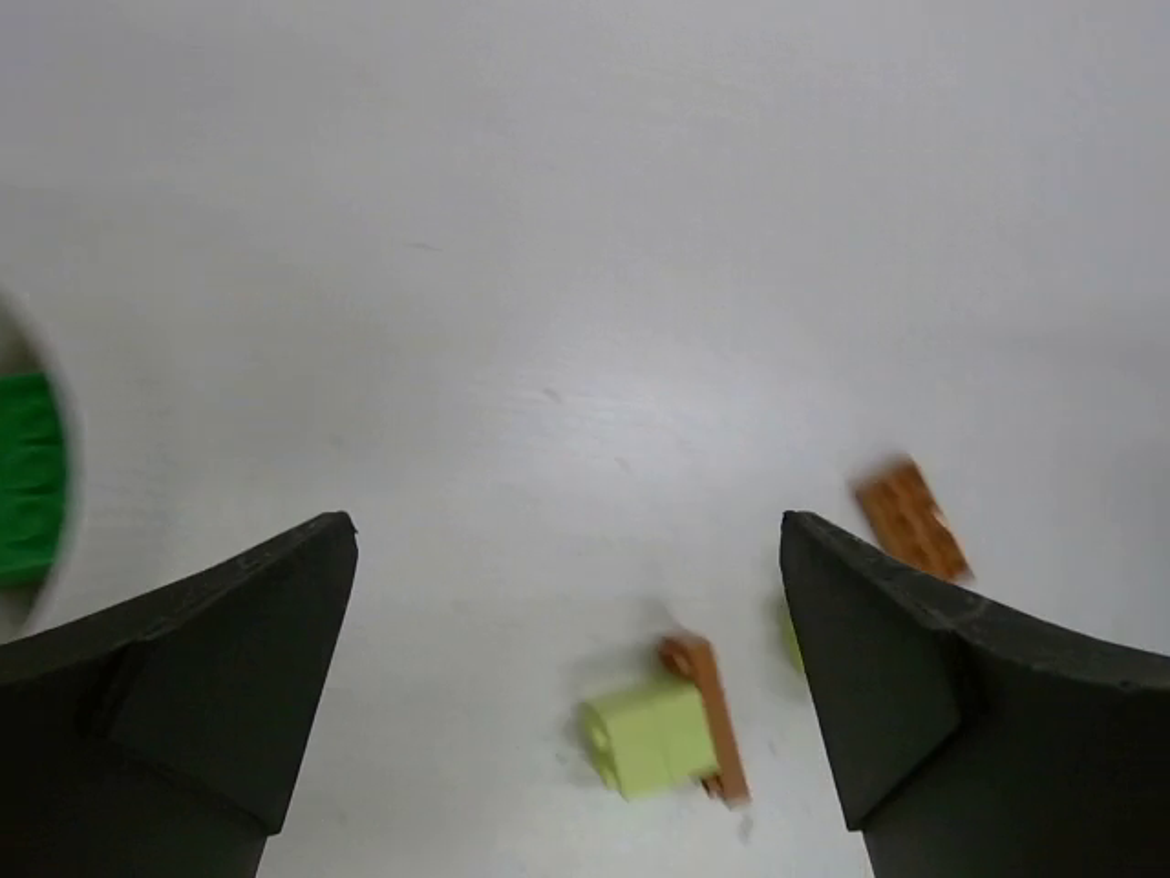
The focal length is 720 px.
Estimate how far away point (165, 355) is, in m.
0.268
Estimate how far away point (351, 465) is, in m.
0.280
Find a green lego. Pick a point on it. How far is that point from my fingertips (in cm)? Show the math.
Where the fingertips would meet: at (562, 527), depth ≈ 14.9 cm
Green lego: at (648, 736), depth ≈ 26.6 cm
Forward = object depth - fingertip depth = 26.6 - 14.9 = 11.7 cm
Right of the fingertips ≈ 2.7 cm
Down from the fingertips ≈ 9.1 cm
Total distance = √(forward² + right² + down²) = √(11.7² + 2.7² + 9.1²) = 15.1 cm
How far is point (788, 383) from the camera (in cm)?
33.3
